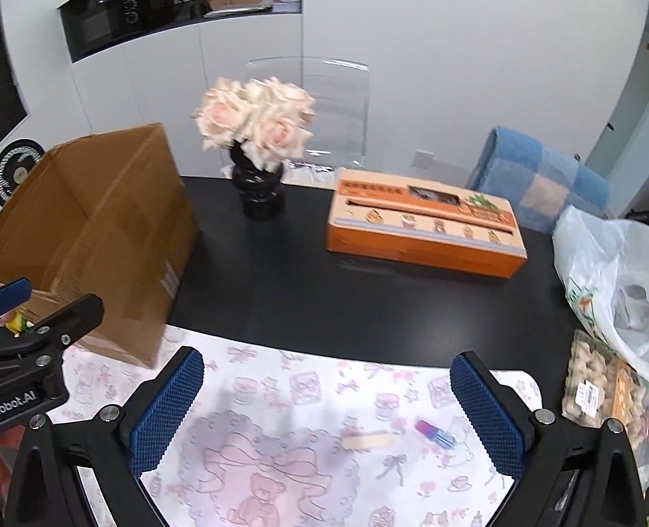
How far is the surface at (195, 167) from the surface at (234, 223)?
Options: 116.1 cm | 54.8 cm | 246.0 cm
116.1 cm
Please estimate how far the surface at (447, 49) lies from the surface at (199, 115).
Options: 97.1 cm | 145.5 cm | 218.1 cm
97.1 cm
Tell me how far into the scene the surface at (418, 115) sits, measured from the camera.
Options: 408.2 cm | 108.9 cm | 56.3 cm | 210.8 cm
108.9 cm
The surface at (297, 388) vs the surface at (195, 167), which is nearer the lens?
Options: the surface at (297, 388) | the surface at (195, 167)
the surface at (297, 388)
